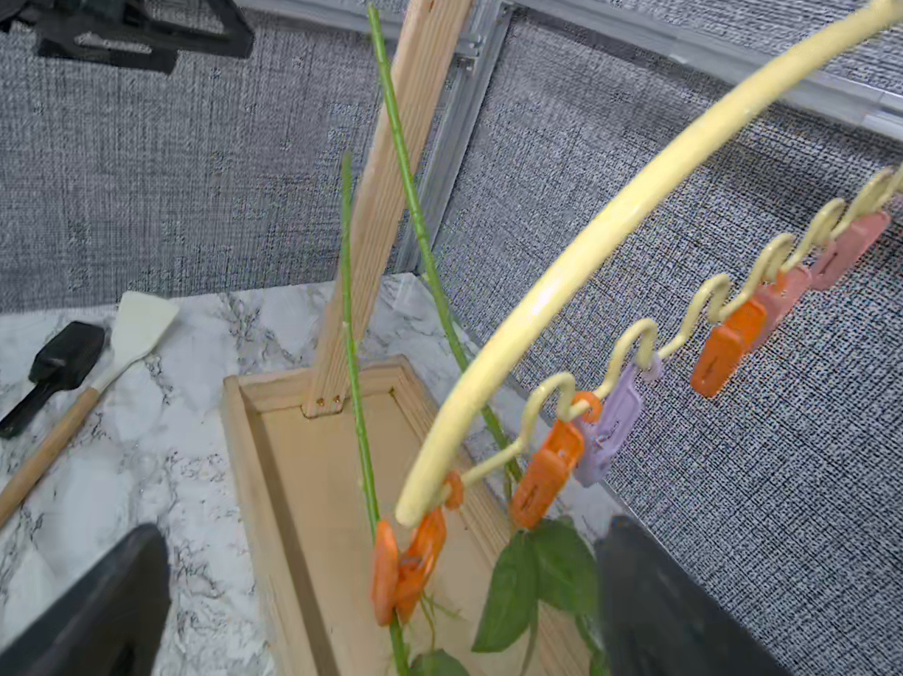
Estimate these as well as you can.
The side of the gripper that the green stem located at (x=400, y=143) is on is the right.
